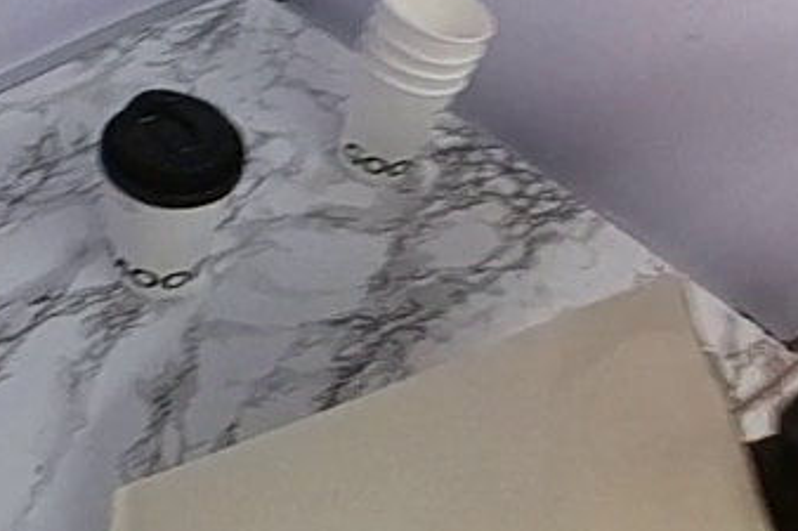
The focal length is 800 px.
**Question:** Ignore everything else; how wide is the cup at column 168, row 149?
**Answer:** 7.5 centimeters

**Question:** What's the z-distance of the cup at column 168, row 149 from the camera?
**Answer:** 44.1 centimeters

